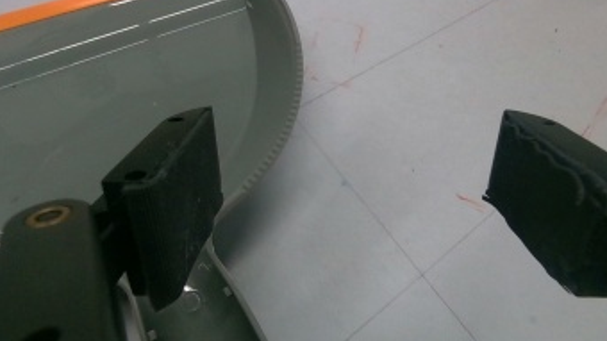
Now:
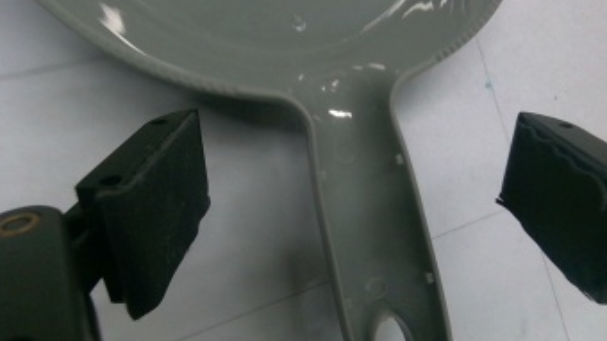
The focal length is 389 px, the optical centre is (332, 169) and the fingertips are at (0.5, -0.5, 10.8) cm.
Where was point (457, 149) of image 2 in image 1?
[333, 251]
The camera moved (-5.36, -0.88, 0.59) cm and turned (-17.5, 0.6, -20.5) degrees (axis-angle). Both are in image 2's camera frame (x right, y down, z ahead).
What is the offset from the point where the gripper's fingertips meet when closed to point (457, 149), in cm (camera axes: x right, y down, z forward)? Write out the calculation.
In image 1: (333, 251)
Lens distortion: small
With the camera's turn undone = (333, 251) rotated by (17.5, -0.6, 20.5) degrees = (322, 128)
Shift in x = 322 - 457 = -135 px
Pixels from centre = 322 - 332 = -10 px
Depth = (focal length × move right - pixels from centre × move ahead) / shift = (389 × (-5.36) - (-10) × 0.59) / (-135) = (-2085.04 - (-5.9)) / (-135) = -2079.14 / (-135) = 15.4 cm
Right of the camera = (x - centre x) × depth / focal length = (457 - 332) × 15.4 / 389 = 4.9 cm
Down from the camera = (y - centre y) × depth / focal length = (149 - 169) × 15.4 / 389 = -0.8 cm
Offset = (right, down, depth) - fingertips = (4.9, -0.8, 15.4) - (0.5, -0.5, 10.8) = (4.4, -0.3, 4.6) cm
If I closed now, would that point be between the fingertips? no
